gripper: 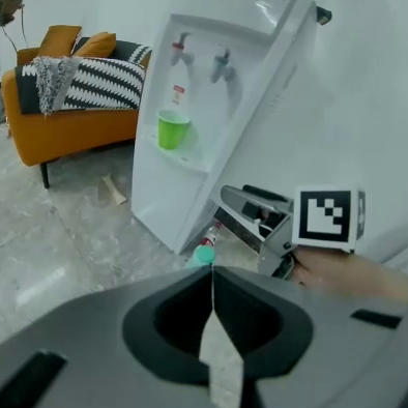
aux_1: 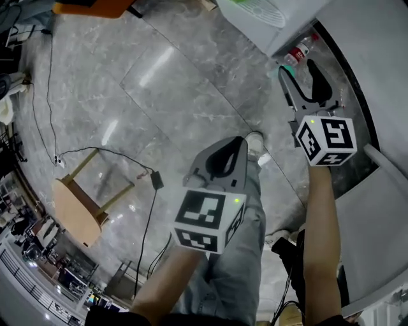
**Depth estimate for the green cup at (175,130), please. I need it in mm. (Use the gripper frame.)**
327

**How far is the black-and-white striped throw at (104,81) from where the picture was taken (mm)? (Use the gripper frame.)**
475

